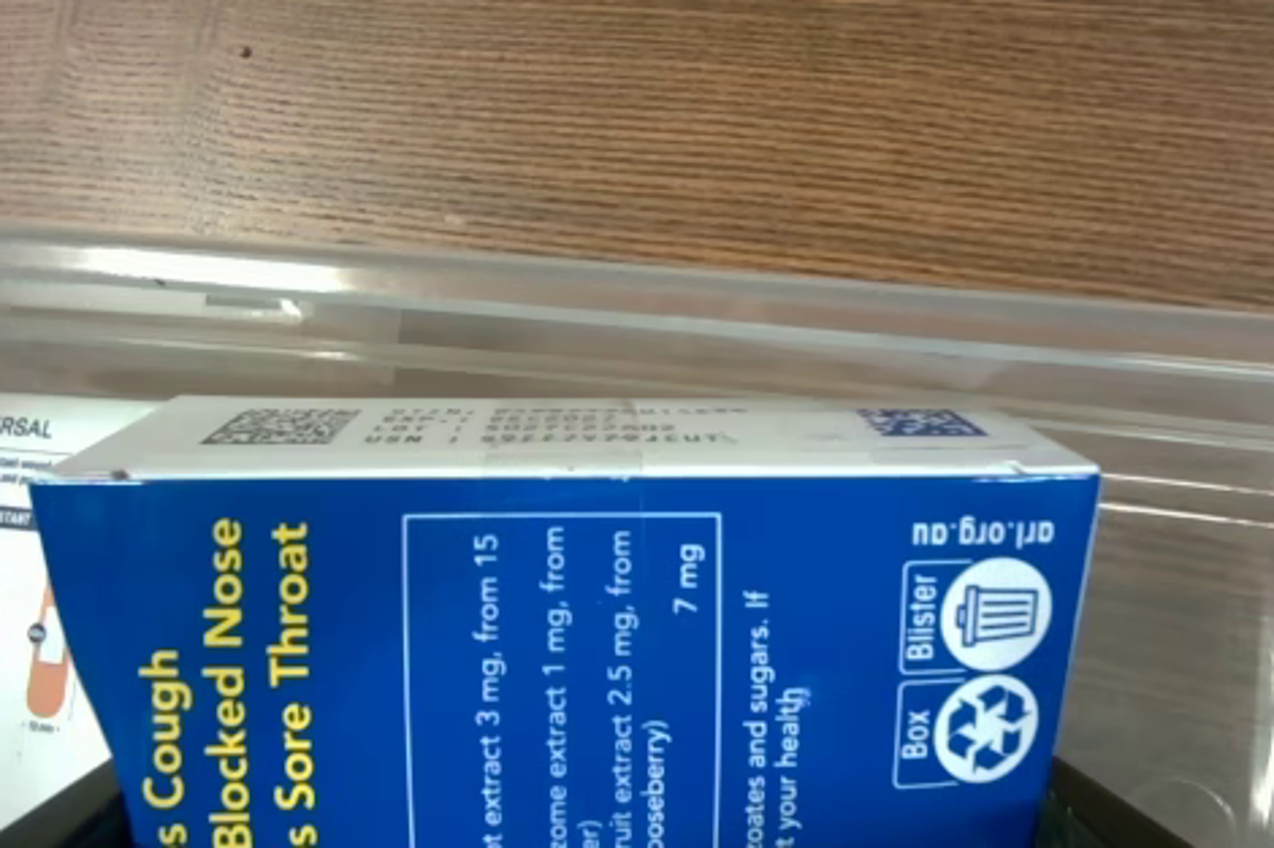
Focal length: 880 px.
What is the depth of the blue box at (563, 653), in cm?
6.5
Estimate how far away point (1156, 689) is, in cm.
15.4
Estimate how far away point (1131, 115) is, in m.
0.167
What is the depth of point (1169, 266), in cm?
16.3
